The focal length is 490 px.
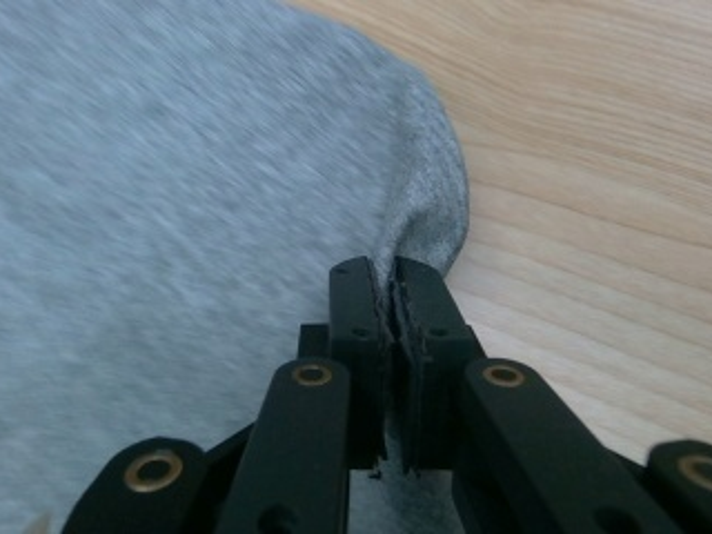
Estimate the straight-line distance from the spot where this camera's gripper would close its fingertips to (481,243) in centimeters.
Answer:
3.0

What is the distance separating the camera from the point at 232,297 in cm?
12.0

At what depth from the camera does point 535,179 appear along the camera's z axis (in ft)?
0.414

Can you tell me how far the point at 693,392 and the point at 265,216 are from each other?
0.358 ft

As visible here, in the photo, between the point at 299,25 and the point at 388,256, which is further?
the point at 299,25

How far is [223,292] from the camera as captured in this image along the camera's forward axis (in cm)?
12.0

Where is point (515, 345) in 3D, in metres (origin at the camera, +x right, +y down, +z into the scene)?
(0.037, 0.018, 0.115)

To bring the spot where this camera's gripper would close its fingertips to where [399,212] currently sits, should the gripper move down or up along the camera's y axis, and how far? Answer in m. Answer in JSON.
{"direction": "up", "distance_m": 0.017}

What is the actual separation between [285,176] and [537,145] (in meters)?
0.067

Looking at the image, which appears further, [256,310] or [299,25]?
[299,25]

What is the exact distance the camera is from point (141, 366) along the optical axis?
116 millimetres

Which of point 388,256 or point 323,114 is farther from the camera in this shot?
point 323,114

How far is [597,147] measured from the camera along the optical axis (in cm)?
12.8

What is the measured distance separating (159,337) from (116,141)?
5.5 cm

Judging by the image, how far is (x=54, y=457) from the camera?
10.8 cm

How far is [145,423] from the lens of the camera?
3.99 inches

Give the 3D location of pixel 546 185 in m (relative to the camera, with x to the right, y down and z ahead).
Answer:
(0.049, -0.021, 0.126)

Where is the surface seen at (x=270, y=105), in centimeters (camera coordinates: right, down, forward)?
(-2.3, -4.4, 13.1)

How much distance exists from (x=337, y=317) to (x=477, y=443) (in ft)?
0.097

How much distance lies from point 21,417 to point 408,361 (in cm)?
9.5

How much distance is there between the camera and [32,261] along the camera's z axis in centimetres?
12.1

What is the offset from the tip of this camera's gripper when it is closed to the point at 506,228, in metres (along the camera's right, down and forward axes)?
(0.033, -0.016, 0.010)

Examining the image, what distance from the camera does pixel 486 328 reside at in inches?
4.56

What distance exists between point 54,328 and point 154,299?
0.025 metres

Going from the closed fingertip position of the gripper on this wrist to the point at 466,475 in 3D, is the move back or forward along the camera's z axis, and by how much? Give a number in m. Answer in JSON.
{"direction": "back", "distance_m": 0.040}
